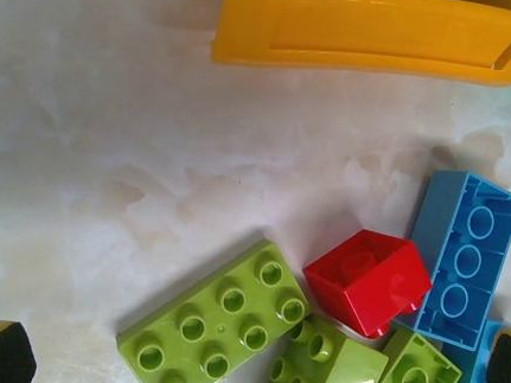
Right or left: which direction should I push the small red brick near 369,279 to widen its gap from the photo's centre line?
right
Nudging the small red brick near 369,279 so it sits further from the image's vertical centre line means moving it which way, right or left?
right
